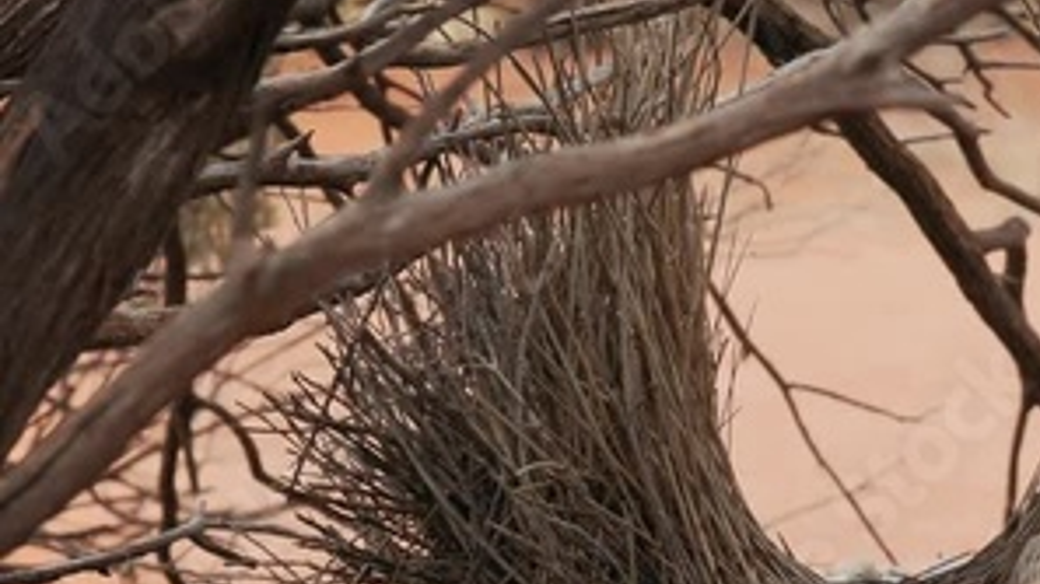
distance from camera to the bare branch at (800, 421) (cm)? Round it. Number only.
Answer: 251
